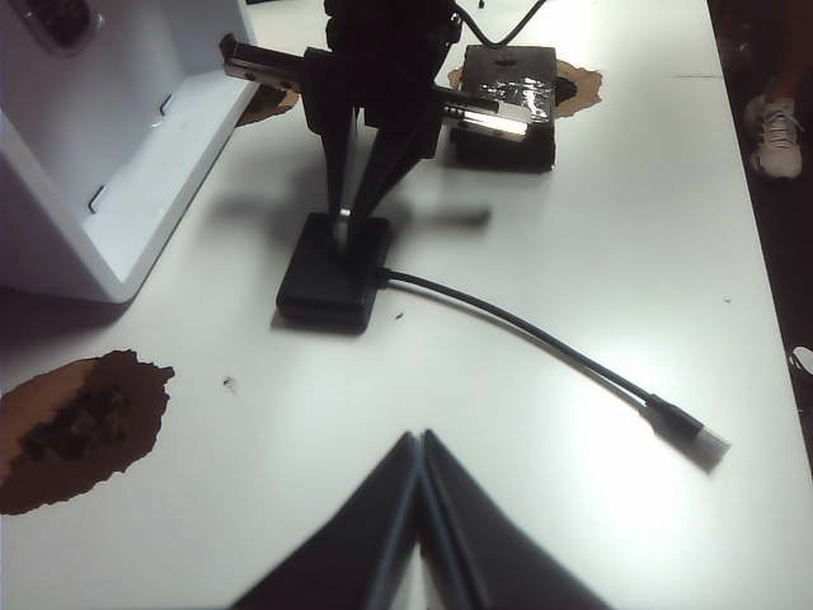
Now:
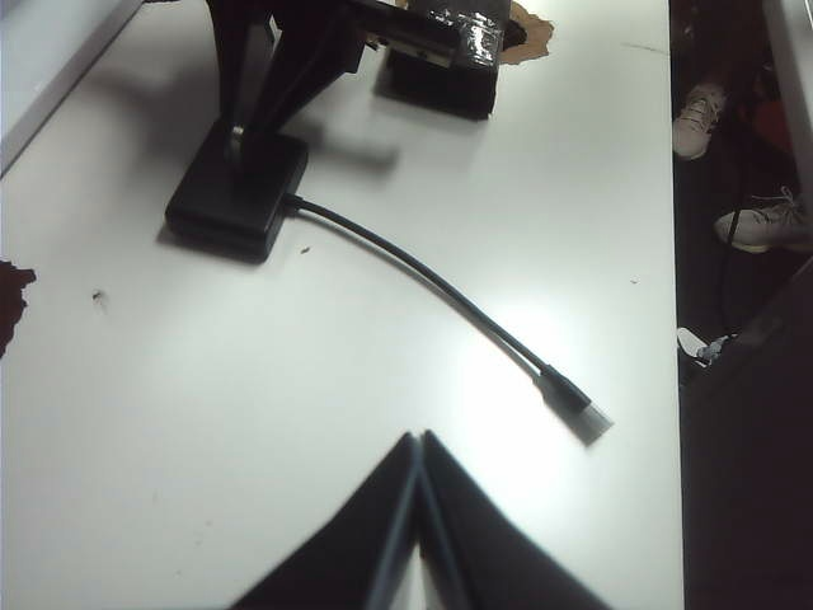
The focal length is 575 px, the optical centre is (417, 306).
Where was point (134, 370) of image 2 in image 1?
[263, 444]
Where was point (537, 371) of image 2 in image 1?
[642, 402]
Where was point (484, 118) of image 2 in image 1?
[548, 170]
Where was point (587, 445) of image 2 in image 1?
[707, 470]
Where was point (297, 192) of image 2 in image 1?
[385, 265]
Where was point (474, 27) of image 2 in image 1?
[525, 91]
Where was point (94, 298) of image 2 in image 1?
[224, 383]
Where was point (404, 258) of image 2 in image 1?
[491, 310]
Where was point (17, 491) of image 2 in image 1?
[175, 565]
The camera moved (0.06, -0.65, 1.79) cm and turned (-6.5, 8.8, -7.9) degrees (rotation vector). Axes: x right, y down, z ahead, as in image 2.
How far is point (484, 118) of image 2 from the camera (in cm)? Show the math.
Match in image 1: (548, 170)
Lens distortion: small
With the camera's turn undone = (548, 170) rotated by (6.5, -8.8, 7.9) degrees = (482, 117)
Shift in x = 482 − 484 = -2 px, too small to triangulate
Depth by eye ≈ 36.2 cm
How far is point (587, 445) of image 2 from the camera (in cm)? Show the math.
Match in image 1: (707, 470)
Lens distortion: small
With the camera's turn undone = (707, 470) rotated by (6.5, -8.8, 7.9) degrees = (579, 423)
Shift in y = 423 − 445 = -22 px
Pixels from centre = 423 − 306 = 117 px
Depth = (focal length × move down − pixels from centre × move ahead) / shift = (575 × (-0.65) − 117 × 1.79) / (-22) = (-373.75 − 209.43) / (-22) = -583.18 / (-22) = 26.5 cm
